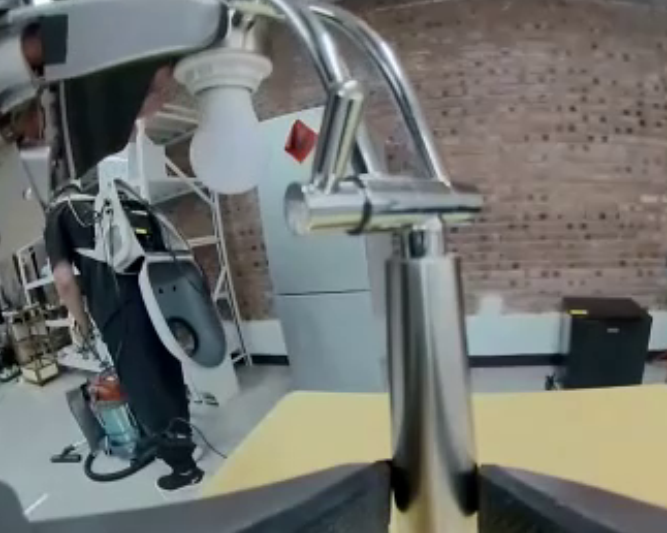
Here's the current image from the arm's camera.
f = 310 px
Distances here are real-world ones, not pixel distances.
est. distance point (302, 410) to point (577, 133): 197 centimetres
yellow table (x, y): (601, 441)
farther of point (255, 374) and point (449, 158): point (255, 374)
